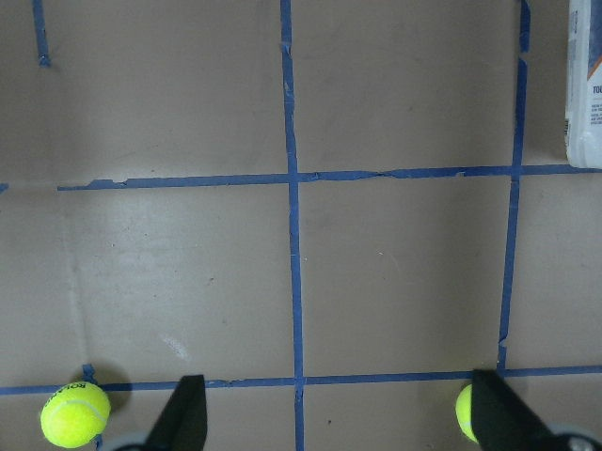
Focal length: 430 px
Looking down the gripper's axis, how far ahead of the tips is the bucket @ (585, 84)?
about 251 mm

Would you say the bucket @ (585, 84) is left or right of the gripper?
right

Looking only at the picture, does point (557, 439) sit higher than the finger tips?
no

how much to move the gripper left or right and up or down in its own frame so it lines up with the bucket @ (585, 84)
right by 246 mm and up by 166 mm

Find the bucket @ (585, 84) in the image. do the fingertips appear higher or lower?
lower

